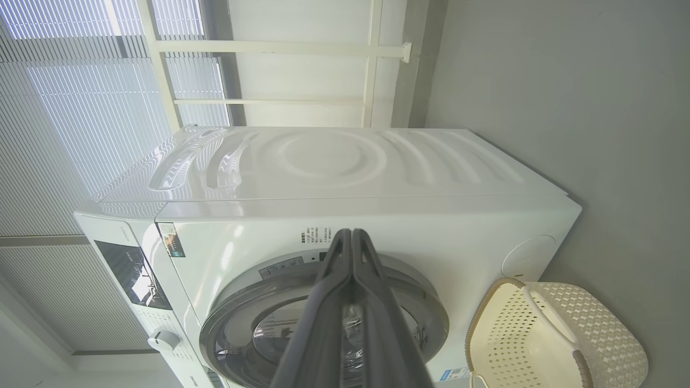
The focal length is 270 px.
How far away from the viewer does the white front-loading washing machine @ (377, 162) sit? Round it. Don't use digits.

fifty-seven centimetres

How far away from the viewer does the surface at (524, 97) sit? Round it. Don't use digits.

sixty-one centimetres

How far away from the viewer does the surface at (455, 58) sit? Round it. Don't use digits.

ninety centimetres

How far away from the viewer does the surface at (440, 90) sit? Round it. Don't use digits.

one hundred centimetres

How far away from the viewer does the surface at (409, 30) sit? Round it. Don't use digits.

one hundred ten centimetres

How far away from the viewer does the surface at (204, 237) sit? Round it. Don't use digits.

forty centimetres

